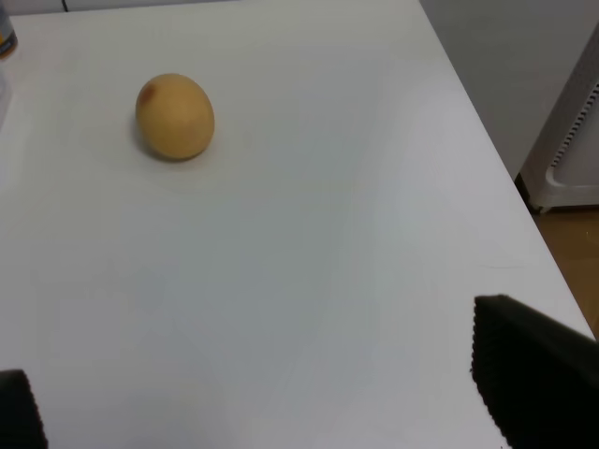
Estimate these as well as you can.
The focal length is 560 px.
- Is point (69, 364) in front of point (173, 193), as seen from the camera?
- yes
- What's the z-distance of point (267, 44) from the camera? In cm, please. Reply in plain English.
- Estimated at 52.0cm.
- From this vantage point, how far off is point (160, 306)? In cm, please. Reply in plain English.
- Approximately 33.9cm.
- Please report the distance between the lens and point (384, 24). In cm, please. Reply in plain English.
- It's about 54.3cm away.
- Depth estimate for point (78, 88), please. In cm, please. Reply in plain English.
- Roughly 47.3cm from the viewpoint.
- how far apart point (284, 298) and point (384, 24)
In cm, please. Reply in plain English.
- Looks like 32.4cm.
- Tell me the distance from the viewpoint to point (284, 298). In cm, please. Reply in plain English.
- Its depth is about 34.4cm.
